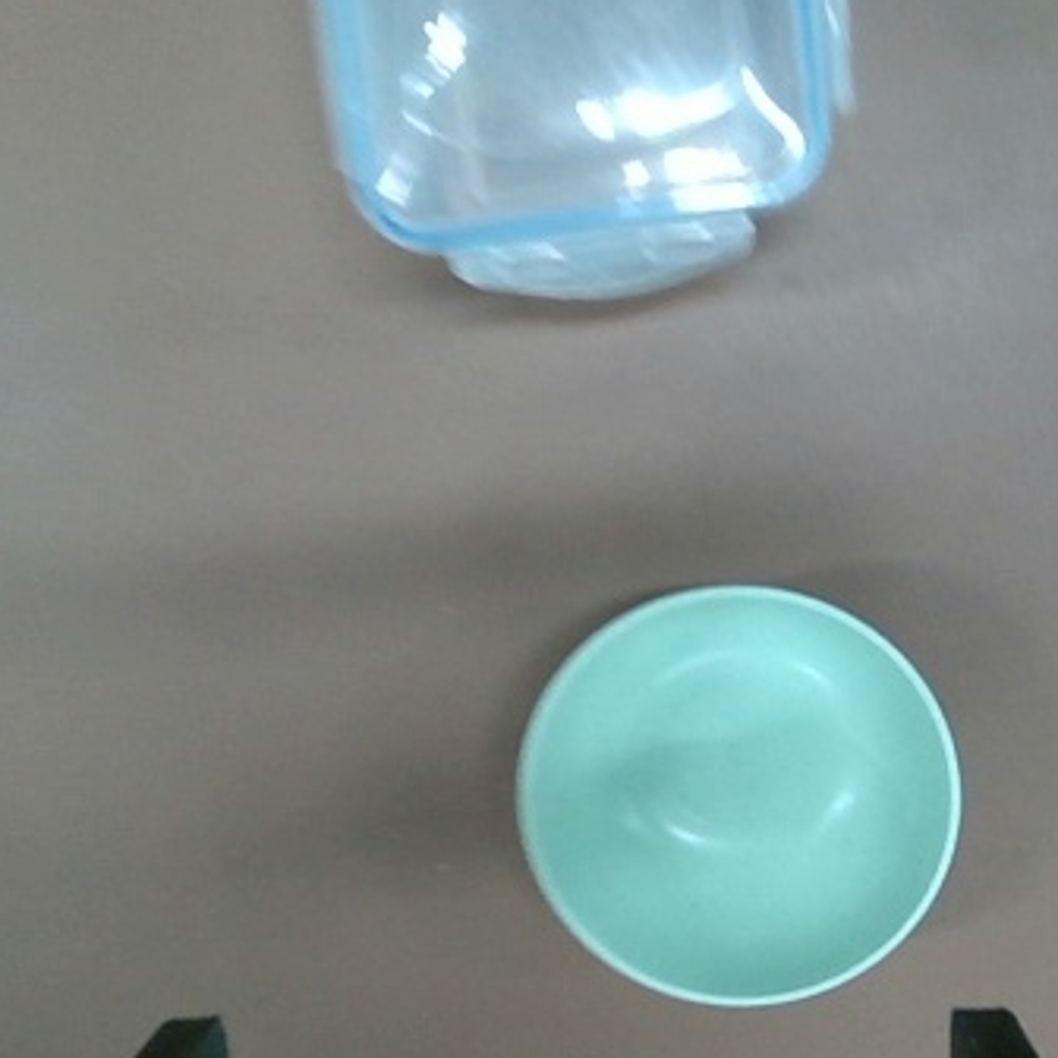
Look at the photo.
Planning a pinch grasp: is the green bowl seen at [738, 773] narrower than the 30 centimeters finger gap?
Yes
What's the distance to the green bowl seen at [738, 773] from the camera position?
409 millimeters
